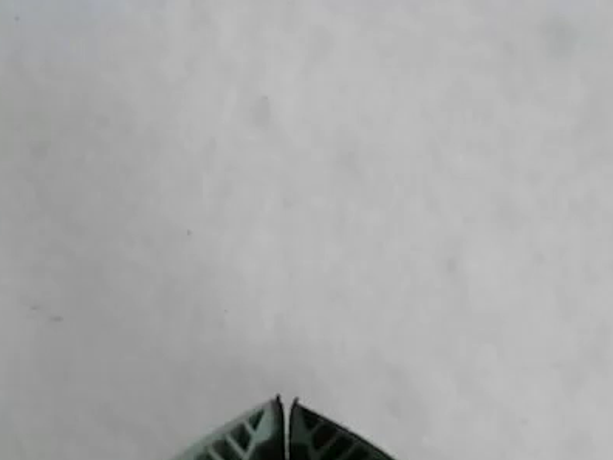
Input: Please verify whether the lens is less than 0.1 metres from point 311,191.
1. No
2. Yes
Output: 1. No
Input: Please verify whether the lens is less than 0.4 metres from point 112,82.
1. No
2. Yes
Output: 2. Yes
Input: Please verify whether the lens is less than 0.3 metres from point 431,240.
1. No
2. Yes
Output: 2. Yes
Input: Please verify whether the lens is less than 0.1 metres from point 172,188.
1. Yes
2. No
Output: 2. No
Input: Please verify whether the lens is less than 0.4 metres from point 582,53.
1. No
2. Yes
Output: 2. Yes
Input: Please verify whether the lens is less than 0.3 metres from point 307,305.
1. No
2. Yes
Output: 2. Yes
